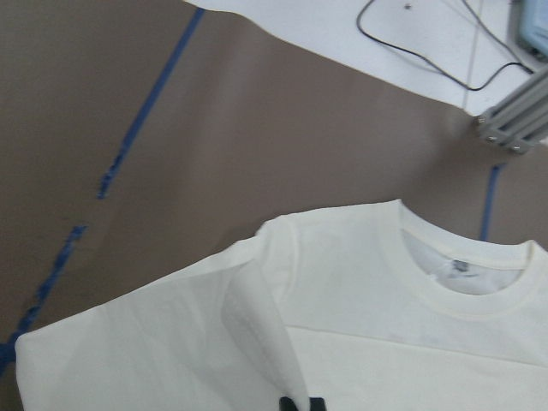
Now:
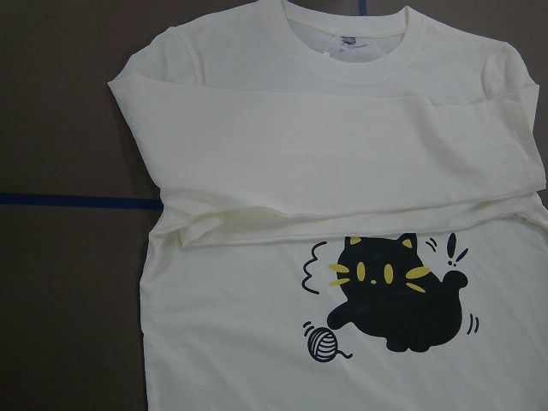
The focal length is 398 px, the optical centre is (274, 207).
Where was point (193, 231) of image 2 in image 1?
out of view
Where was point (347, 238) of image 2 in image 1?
out of view
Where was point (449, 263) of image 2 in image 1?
out of view
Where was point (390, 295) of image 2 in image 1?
out of view
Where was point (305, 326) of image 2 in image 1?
out of view
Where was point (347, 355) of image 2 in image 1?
out of view
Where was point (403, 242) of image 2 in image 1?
out of view
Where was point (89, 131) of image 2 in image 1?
out of view
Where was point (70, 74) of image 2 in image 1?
out of view
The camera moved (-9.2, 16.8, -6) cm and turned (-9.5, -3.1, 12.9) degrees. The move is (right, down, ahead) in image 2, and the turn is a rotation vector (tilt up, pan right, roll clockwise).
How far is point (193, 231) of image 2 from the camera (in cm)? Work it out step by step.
Match in image 1: out of view, so can't triangulate
Depth by eye: about 36.5 cm
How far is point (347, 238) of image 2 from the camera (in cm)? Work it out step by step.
Match in image 1: out of view, so can't triangulate
Depth by eye: about 40.5 cm
